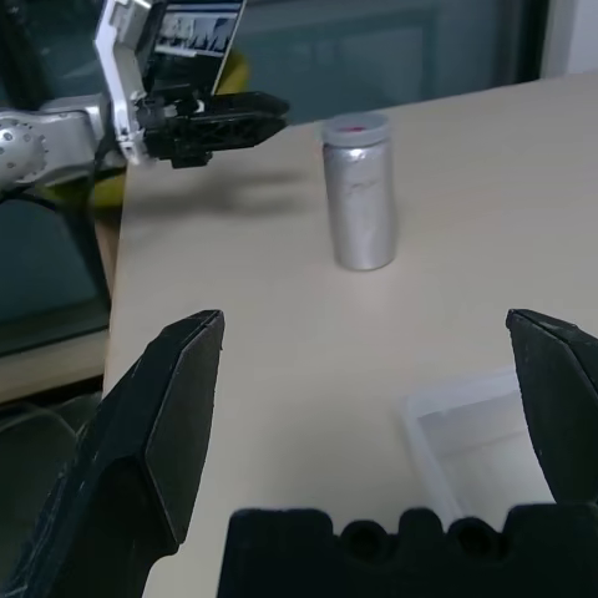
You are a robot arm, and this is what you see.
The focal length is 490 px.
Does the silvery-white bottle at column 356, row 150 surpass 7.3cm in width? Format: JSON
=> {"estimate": false}
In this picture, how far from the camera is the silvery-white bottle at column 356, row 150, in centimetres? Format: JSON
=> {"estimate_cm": 35.0}
